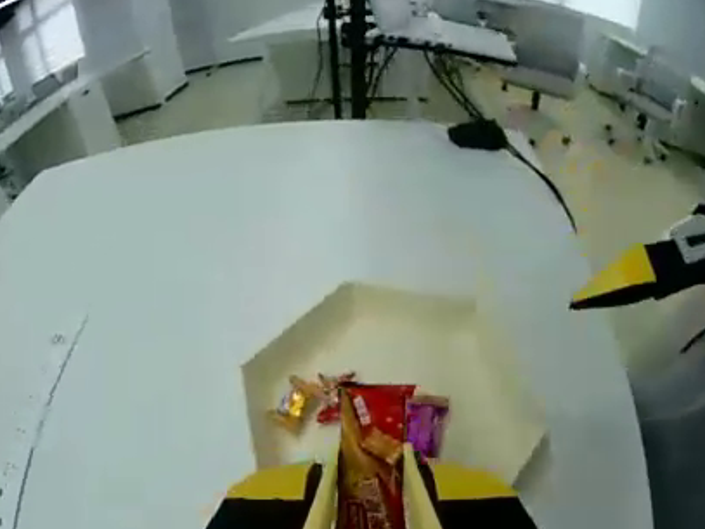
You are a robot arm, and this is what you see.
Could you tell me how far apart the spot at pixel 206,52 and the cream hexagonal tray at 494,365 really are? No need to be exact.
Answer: 16 ft
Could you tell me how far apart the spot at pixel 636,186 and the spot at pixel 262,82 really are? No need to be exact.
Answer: 11 ft
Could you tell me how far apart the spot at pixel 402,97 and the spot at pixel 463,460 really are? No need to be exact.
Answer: 9 ft
